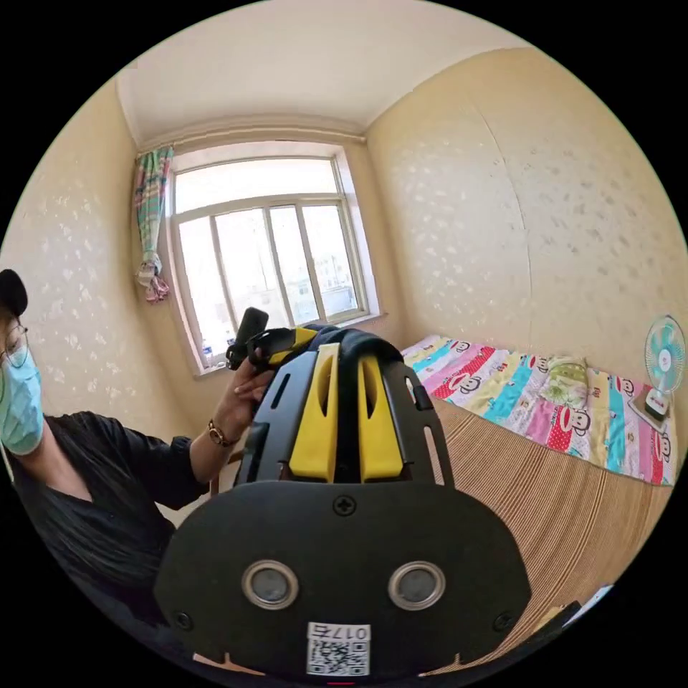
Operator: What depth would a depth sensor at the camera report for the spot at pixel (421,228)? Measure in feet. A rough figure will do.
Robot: Approximately 5 ft.
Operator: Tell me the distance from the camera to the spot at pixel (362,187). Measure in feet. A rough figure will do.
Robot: That's 5 ft.
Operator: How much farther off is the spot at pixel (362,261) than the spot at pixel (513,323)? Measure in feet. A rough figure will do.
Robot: 3 ft behind.
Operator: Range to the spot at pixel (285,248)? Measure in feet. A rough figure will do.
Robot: Somewhere near 5 ft.
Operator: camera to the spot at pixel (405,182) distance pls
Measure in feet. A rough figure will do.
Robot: It's roughly 5 ft from the lens.
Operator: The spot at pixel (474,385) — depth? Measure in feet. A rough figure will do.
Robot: 3 ft or so.
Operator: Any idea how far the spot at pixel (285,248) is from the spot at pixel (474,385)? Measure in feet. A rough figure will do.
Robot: Roughly 6 ft.
